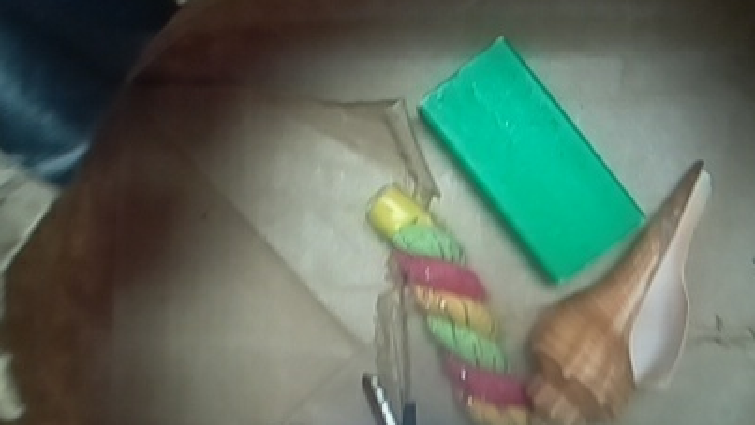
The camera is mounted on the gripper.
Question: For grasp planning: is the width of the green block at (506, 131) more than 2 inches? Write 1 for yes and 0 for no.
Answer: 0

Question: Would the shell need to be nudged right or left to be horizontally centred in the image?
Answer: left

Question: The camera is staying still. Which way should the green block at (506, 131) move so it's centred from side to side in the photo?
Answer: left

